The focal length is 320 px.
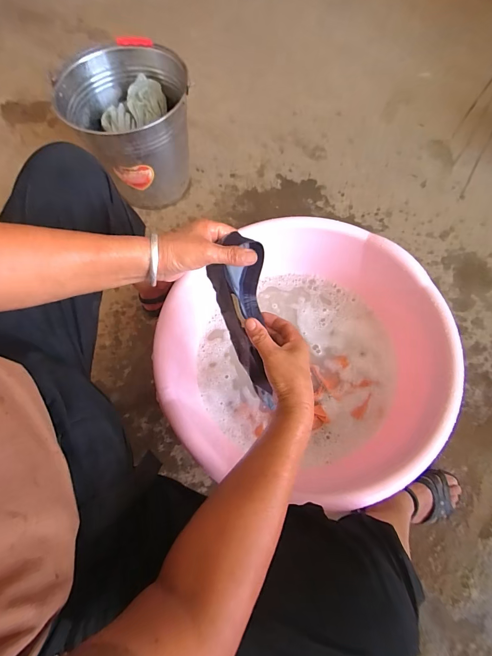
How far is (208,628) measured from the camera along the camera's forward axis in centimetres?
23.1

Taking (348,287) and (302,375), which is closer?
(302,375)

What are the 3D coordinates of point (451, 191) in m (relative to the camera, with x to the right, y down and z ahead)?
(0.618, -0.410, 0.952)

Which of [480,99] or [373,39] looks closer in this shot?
[480,99]

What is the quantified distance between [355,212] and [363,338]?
426mm

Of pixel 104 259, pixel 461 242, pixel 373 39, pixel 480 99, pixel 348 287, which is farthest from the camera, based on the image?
pixel 373 39

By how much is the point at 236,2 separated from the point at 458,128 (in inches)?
41.81

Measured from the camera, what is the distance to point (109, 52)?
787mm

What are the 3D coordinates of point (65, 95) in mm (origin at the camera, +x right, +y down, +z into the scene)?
(-438, -566, 769)

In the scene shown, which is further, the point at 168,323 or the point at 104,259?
the point at 168,323

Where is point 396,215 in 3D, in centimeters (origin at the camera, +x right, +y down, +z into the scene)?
(44.6, -33.4, 93.7)

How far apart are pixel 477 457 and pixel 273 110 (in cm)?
118.0

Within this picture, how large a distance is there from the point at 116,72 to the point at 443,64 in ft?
3.692

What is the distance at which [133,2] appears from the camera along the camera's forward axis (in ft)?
4.426

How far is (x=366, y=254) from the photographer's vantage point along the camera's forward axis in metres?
0.686

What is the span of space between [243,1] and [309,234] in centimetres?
132.4

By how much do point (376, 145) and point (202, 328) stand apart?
83.6cm

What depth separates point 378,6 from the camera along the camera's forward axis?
4.191 feet

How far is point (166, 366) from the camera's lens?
59.3 centimetres

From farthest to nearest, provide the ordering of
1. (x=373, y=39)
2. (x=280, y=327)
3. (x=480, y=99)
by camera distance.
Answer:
(x=373, y=39), (x=480, y=99), (x=280, y=327)

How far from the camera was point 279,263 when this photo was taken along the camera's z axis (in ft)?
2.593

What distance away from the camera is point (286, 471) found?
0.322m

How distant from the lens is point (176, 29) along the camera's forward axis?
1.259m
